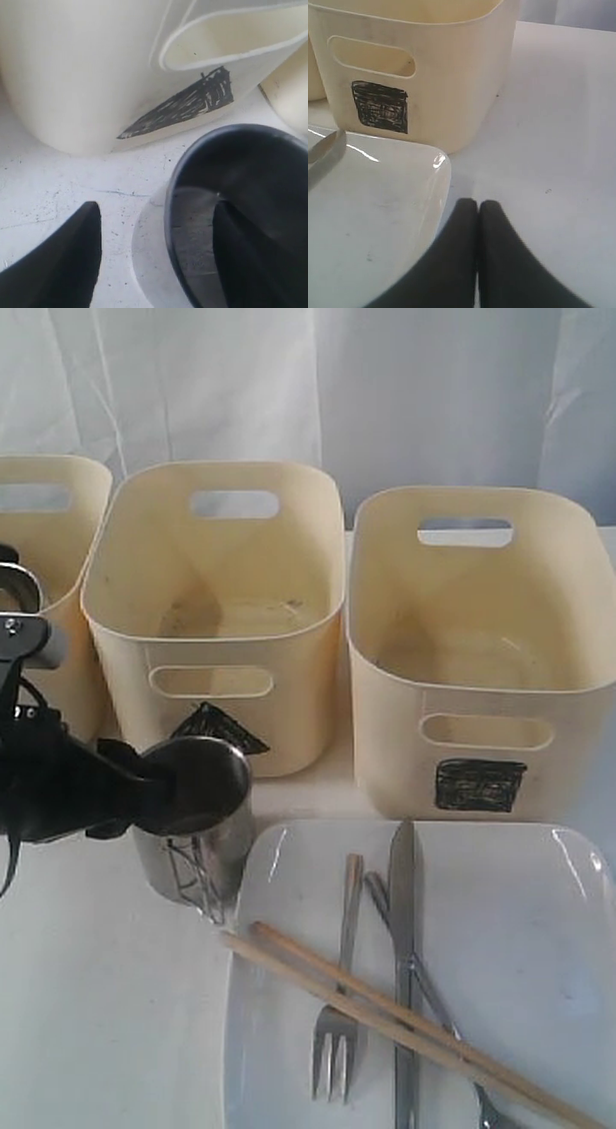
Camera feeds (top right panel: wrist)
**Up or down, and how much, to bring the fingers in line with the square bin at pixel (418, 32) in the wrist camera picture? Answer in a sentence.**
The square bin at pixel (418, 32) is 3.5 centimetres up.

**From the jaws, how far left or right is the square bin at pixel (418, 32)? Answer in a sentence.**
That's 4.3 centimetres left.

**the depth at the square bin at pixel (418, 32)? Tell me briefly.**
Approximately 28.9 centimetres.

**How much more forward travel do the fingers need to be level with the white plate at pixel (365, 208)? Tell me briefly.**
Around 17.8 centimetres forward.

**L/R offset to the white plate at pixel (365, 208) from the tips? Answer in a sentence.**
I'd say 9.4 centimetres left.

